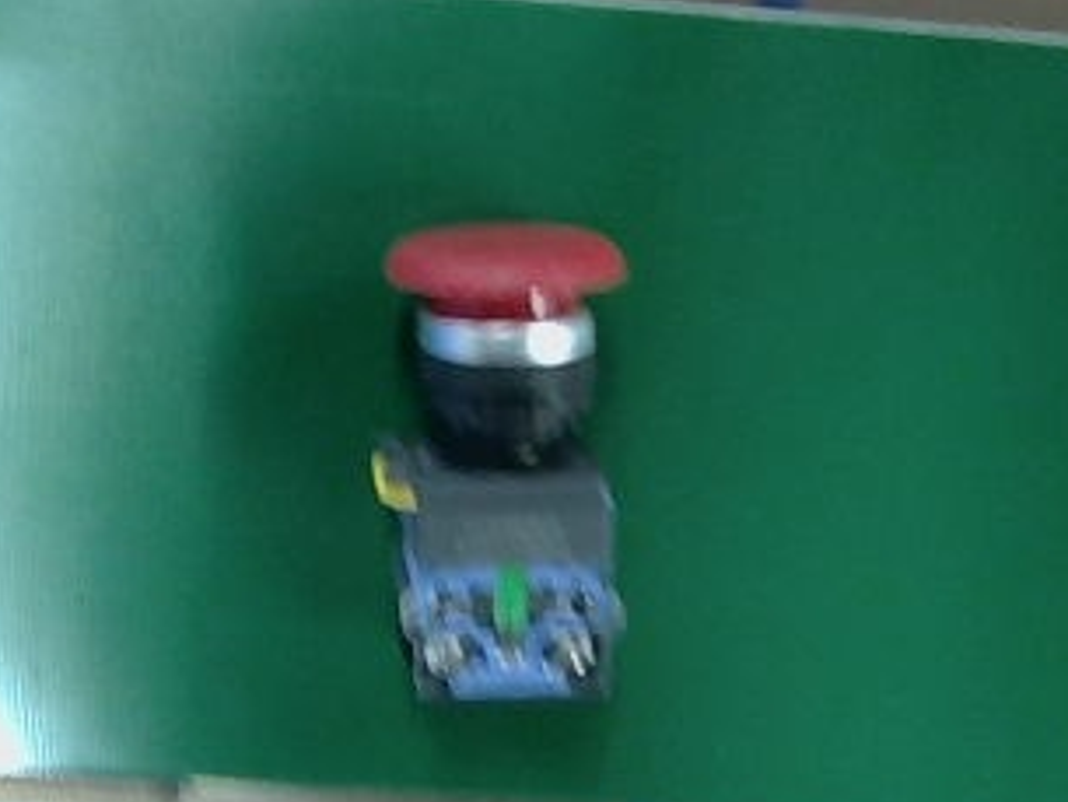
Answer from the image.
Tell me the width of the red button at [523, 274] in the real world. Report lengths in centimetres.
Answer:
about 1.6 centimetres
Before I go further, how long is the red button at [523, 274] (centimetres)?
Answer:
about 4.2 centimetres
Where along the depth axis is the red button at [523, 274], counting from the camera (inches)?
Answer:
about 11.0 inches
